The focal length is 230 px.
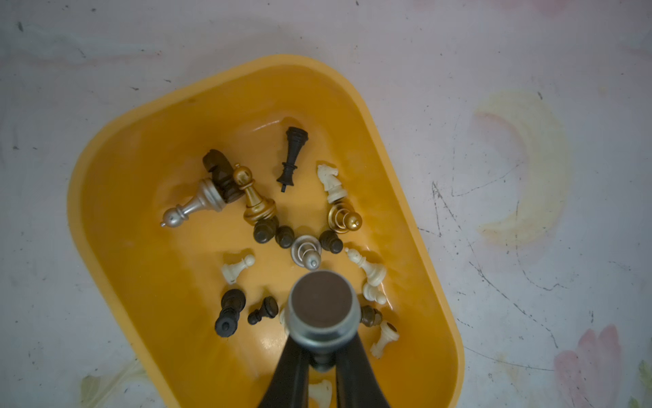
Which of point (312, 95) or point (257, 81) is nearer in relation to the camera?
point (257, 81)

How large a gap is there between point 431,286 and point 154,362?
0.162 metres

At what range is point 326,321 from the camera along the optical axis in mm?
84

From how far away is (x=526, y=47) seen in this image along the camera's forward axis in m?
0.237

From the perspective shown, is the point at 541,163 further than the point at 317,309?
Yes

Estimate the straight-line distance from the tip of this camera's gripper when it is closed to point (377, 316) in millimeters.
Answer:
120

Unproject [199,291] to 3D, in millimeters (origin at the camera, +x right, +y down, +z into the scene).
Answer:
(-94, 67, 175)

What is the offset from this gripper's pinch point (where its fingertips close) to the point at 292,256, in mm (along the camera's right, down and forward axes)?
(-23, -7, 88)

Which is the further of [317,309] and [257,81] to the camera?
[257,81]

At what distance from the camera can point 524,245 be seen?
243 mm

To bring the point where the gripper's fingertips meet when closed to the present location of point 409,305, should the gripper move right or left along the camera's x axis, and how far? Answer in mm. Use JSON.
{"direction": "right", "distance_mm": 72}

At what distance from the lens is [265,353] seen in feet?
0.622

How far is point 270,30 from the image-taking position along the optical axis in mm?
186

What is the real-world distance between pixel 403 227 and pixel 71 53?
254 millimetres

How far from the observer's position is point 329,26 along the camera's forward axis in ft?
0.641

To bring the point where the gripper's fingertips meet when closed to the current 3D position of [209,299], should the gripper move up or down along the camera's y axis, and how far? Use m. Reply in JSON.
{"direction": "down", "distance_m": 0.023}

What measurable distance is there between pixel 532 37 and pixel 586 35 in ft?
0.247

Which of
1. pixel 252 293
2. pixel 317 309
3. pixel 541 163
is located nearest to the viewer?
pixel 317 309

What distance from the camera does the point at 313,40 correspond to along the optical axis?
193 mm

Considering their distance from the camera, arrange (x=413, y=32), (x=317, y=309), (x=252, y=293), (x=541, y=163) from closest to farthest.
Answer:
1. (x=317, y=309)
2. (x=252, y=293)
3. (x=413, y=32)
4. (x=541, y=163)

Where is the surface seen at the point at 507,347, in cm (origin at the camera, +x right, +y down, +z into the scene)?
(19.7, 14.9, 24.2)

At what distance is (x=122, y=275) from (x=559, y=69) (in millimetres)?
419

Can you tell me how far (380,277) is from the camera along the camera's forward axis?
0.619ft

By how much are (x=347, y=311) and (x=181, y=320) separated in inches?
5.01

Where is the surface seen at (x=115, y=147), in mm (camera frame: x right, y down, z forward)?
(-107, -25, 119)

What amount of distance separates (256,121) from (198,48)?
68mm

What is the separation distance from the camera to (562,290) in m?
0.255
